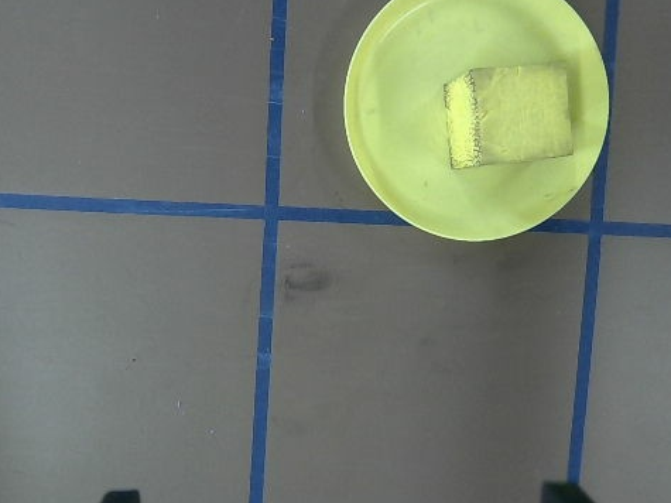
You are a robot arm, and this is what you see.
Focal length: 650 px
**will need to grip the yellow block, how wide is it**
7.8 cm.

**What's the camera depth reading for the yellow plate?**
45.9 cm.

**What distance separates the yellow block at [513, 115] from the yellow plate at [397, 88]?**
8.8 cm.

